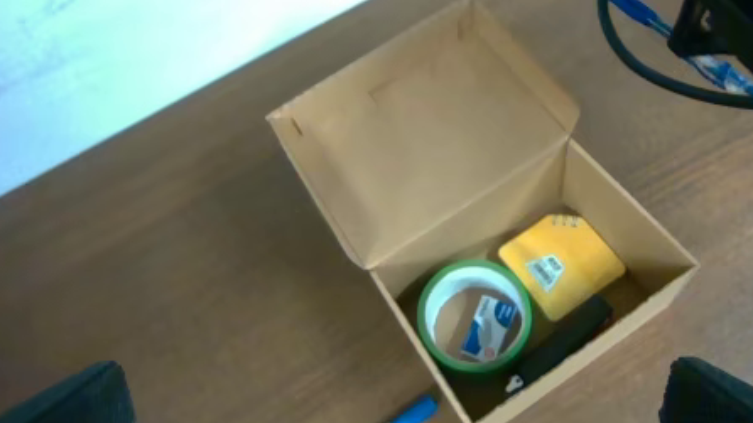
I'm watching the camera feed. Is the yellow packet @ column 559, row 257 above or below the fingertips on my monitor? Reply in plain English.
In the 2D image, the yellow packet @ column 559, row 257 is above the fingertips.

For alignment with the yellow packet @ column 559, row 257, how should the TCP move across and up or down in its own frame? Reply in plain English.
The in-plane displacement from the gripper axis to the yellow packet @ column 559, row 257 amounts to 13.5 cm right and 18.7 cm down.

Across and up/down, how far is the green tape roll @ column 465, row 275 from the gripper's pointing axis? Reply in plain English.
In the gripper's frame, pointing the fingers straight at the green tape roll @ column 465, row 275 calls for a shift of 5.1 cm right and 19.3 cm down.

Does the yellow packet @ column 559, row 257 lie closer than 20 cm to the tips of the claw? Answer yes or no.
no

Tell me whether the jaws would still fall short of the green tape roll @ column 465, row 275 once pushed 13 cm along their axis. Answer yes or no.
yes

